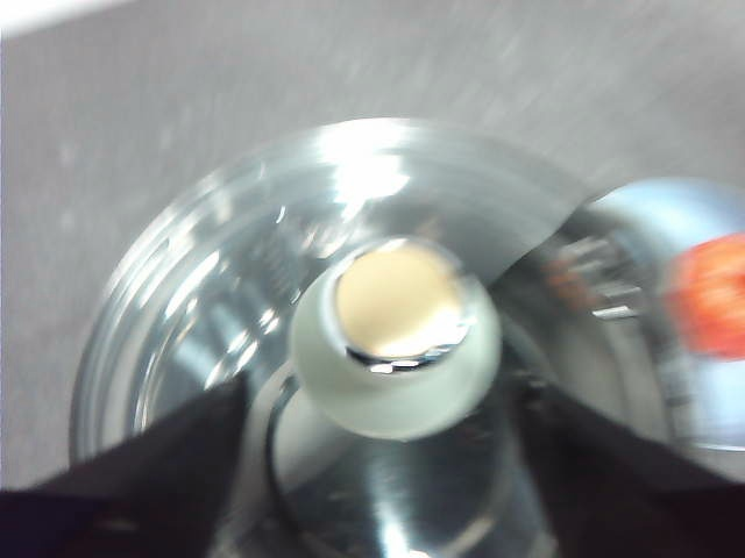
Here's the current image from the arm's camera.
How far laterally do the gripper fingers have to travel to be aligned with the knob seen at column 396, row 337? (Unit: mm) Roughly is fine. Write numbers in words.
Right by five millimetres.
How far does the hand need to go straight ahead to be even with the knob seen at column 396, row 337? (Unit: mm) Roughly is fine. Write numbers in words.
Thirty-eight millimetres.
